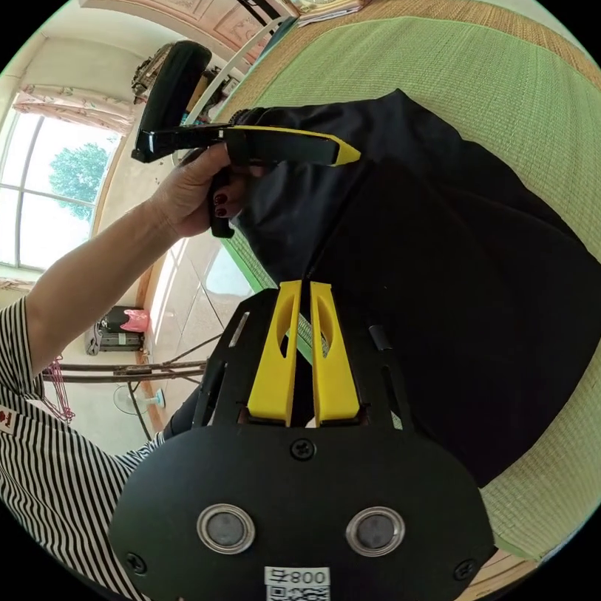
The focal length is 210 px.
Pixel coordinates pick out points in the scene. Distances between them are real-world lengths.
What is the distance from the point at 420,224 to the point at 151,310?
282.7cm

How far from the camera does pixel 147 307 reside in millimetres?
2336

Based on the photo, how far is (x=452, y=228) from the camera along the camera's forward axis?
122 mm

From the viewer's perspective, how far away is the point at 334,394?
6.5 cm

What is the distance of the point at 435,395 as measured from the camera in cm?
12.2

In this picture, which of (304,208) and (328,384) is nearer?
(328,384)

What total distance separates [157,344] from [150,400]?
71.5cm

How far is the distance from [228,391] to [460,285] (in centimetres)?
15.0

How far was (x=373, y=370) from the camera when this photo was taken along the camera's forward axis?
72 mm

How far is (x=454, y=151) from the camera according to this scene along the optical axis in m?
0.117

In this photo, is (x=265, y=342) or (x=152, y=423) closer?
(x=265, y=342)

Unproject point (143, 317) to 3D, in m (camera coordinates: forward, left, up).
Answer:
(2.198, 1.999, -0.238)

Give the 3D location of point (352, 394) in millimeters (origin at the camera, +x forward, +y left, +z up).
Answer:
(65, -18, -32)

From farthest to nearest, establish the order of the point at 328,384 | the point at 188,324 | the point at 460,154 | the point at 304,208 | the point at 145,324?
the point at 145,324, the point at 188,324, the point at 304,208, the point at 460,154, the point at 328,384

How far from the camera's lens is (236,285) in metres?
1.142

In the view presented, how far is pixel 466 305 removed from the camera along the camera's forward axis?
114 mm

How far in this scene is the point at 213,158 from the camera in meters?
0.123

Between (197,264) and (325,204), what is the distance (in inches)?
58.90

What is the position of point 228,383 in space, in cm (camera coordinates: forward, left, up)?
(6.7, 2.5, -2.9)

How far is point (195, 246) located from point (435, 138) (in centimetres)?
167.3

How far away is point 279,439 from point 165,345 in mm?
2302

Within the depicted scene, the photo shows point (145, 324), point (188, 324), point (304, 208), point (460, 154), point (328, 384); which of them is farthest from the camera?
point (145, 324)

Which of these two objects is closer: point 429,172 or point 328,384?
point 328,384
